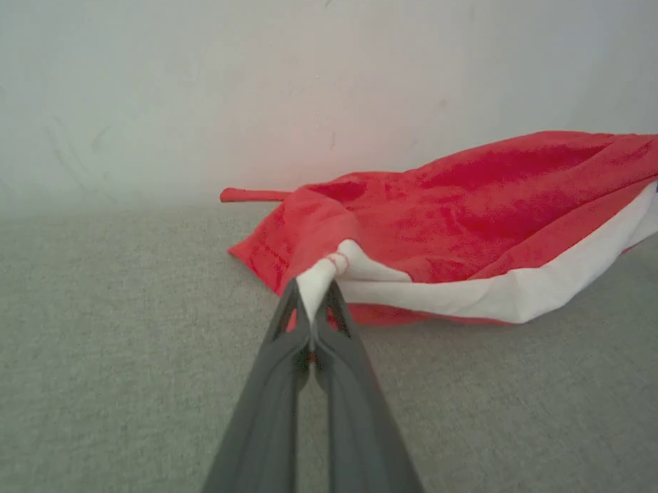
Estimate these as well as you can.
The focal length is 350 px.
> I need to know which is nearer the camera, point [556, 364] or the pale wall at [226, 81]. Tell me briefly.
Point [556, 364] is closer to the camera.
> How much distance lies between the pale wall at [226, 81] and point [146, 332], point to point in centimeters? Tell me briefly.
Best guess: 24.0 cm.
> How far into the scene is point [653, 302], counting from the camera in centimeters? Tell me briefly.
About 24.4 cm.
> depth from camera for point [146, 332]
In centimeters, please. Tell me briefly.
It's 16.8 cm away.
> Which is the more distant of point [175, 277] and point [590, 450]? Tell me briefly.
Point [175, 277].
